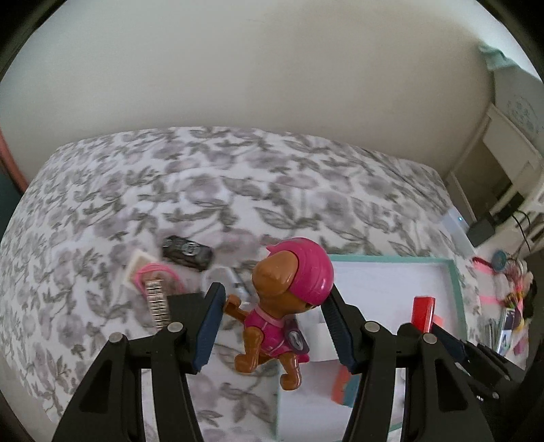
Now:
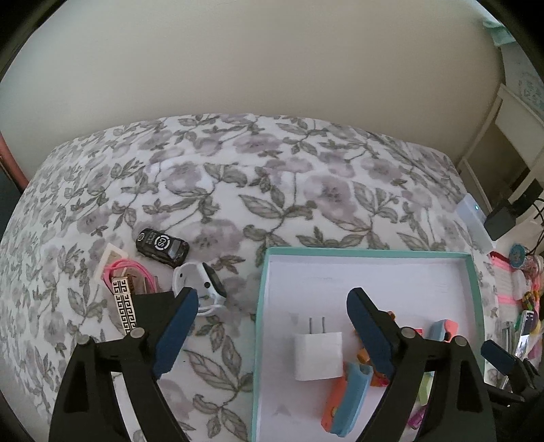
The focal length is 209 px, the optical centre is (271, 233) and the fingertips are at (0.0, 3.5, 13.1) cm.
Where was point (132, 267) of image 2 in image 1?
[161, 270]
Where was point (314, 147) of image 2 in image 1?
[317, 165]
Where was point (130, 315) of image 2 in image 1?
[163, 314]
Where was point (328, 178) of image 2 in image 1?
[330, 194]
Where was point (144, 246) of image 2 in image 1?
[171, 251]
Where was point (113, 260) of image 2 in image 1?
[142, 264]
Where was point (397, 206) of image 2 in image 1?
[389, 218]
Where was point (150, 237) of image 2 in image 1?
[177, 243]
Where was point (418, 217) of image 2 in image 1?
[407, 228]
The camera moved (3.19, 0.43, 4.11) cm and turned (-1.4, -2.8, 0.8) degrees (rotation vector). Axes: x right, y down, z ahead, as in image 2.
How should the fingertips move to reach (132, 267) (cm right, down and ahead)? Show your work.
In image 1: (161, 270)
Lens distortion: too large to triangulate
Depth by eye ≈ 18.5 cm
Right of the camera ≈ -14.8 cm
Down from the camera ≈ 3.6 cm
Offset = (right, down, depth) - fingertips = (-14.8, 3.6, 18.5) - (0.0, 3.5, 13.1) = (-14.8, 0.1, 5.4) cm
Between the fingers? no
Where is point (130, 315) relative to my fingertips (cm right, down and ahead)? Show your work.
In image 1: (163, 314)
Lens distortion: too large to triangulate
Depth by eye ≈ 15.8 cm
Right of the camera ≈ -13.7 cm
Down from the camera ≈ 8.0 cm
Offset = (right, down, depth) - fingertips = (-13.7, 8.0, 15.8) - (0.0, 3.5, 13.1) = (-13.7, 4.5, 2.7) cm
Between the fingers? no
